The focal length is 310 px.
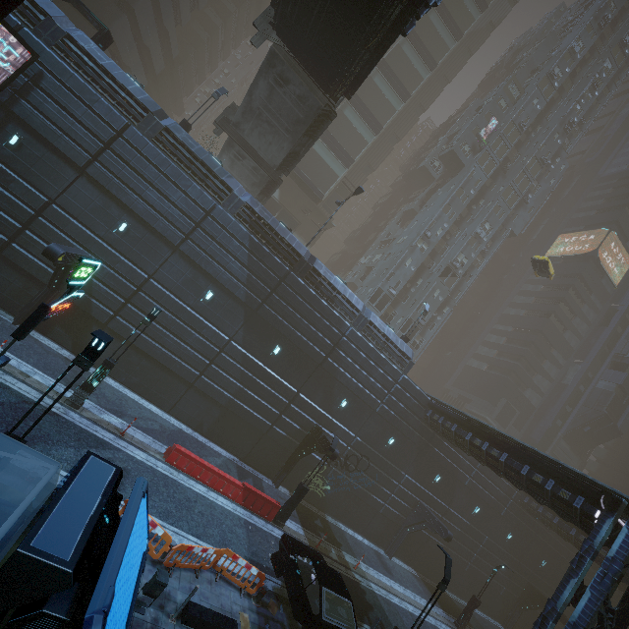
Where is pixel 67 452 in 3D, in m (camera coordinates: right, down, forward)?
(-8.95, 5.00, 11.38)

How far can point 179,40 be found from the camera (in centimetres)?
4403

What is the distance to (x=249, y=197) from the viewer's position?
811 inches

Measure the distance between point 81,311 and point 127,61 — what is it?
30.6 meters

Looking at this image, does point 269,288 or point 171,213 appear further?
point 269,288

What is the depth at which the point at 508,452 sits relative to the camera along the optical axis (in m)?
18.7

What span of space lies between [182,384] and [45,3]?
2165 centimetres

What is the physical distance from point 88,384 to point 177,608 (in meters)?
9.29

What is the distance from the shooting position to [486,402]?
48.0m

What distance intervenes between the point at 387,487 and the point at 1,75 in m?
34.7

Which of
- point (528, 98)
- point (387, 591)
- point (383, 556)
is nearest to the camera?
point (387, 591)

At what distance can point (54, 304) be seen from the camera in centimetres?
767

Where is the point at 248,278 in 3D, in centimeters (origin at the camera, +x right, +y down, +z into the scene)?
(-426, -230, 2017)

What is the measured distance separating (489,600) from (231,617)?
33362 millimetres

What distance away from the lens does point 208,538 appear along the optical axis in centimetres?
1272

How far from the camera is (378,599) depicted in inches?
718

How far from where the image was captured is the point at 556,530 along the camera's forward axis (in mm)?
26812

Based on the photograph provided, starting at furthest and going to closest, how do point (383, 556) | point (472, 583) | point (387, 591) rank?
point (472, 583) → point (383, 556) → point (387, 591)

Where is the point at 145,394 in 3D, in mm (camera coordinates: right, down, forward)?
(-10267, 4879, 19156)

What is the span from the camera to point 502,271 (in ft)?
201

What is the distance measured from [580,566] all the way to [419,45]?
173ft

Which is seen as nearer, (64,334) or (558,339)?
(64,334)

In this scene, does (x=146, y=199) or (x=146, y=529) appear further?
(x=146, y=199)
